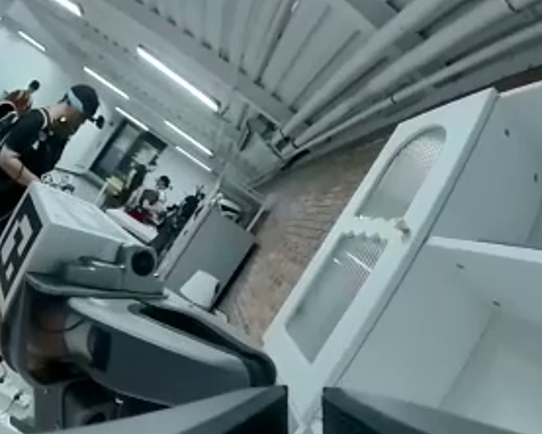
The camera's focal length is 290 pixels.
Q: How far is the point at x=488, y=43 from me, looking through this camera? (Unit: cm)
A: 87.6 centimeters
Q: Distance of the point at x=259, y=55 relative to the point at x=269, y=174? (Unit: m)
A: 1.958 meters
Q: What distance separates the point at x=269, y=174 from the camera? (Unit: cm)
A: 433.3 centimeters
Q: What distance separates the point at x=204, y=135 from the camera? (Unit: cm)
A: 483.4 centimeters
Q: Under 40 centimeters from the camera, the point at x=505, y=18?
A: No
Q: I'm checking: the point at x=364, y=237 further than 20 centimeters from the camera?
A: Yes
